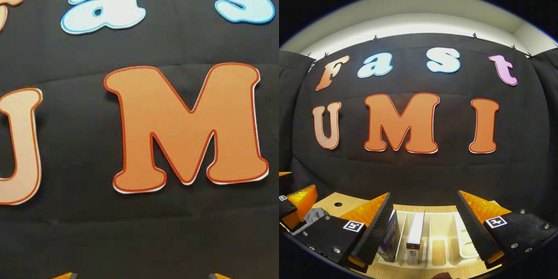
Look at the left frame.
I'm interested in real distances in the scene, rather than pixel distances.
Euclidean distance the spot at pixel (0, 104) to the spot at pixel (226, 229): 712 mm
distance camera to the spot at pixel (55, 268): 622 mm
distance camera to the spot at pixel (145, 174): 604 mm
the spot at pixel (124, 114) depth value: 616 mm
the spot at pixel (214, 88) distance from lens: 607 mm
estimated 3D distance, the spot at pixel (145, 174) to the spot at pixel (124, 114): 169 mm
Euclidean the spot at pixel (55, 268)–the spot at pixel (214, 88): 683 mm
